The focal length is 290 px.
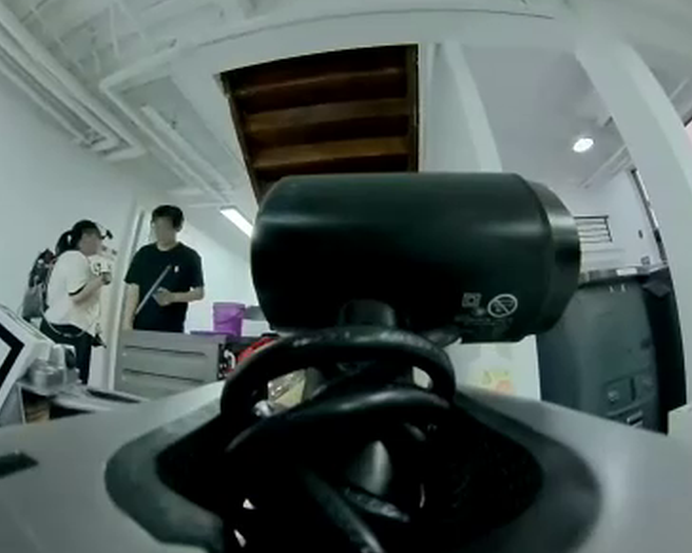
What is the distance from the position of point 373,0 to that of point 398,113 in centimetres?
71.9

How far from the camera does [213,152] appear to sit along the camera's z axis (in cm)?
230.4

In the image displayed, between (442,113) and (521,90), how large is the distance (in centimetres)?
237.0

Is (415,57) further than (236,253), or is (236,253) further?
(236,253)

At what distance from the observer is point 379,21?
1120 millimetres

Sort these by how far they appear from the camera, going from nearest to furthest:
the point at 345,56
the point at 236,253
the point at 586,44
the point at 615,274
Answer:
the point at 615,274 < the point at 586,44 < the point at 345,56 < the point at 236,253

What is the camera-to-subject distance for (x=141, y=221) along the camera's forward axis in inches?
96.91

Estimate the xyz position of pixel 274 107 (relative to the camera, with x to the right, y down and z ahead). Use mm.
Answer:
(-507, -1175, 1765)

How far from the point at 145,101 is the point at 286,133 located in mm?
1101

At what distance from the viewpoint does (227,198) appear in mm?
2984

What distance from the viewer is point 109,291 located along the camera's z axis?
2129 mm

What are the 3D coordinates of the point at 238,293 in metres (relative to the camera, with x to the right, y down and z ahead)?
(-1.635, 0.278, 4.234)

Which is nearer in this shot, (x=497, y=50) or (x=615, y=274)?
(x=615, y=274)

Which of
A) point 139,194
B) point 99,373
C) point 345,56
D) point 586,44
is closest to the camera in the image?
point 586,44

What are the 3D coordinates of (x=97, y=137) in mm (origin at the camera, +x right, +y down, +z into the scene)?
(-1999, -1053, 1703)

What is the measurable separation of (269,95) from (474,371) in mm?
1943

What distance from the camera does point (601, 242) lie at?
497.0cm

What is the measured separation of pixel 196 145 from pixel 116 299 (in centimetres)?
155.7

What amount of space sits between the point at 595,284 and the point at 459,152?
0.86 m

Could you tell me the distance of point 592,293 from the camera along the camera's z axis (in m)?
0.91

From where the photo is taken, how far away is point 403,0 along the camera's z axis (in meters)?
1.02

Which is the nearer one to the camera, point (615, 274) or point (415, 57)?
point (615, 274)

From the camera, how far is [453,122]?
128.7cm
